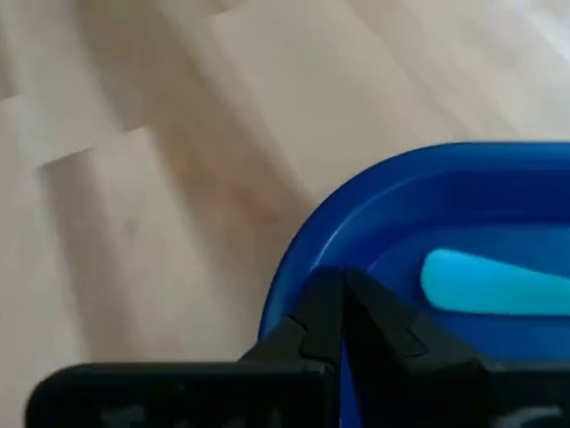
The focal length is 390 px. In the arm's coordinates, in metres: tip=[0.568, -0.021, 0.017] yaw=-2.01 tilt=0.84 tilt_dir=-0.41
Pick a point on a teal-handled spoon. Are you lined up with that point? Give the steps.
Teal-handled spoon: pixel (526, 295)
Where the gripper would land, going straight down: (343, 293)
Error right in the image ~ 0.056 m
Error up in the image ~ -0.001 m
Image right, in the arm's axes = (cos(yaw), sin(yaw)) = (cos(-2.01), sin(-2.01)) = (-0.425, -0.905)
Image up, in the arm's axes = (-sin(yaw), cos(yaw)) = (0.905, -0.425)
Move = error right * image right + error up * image up = 0.056 * (-0.425, -0.905) + (-0.001) * (0.905, -0.425) = (-0.025, -0.050) m
Target = tip + move = (0.568, -0.021) + (-0.025, -0.050) = (0.543, -0.071) m
Distance to move = sqrt((-0.025)**2 + (-0.050)**2) = 0.056 m
Lined up (within 0.02 m)? 0.056 >= 0.02, so no
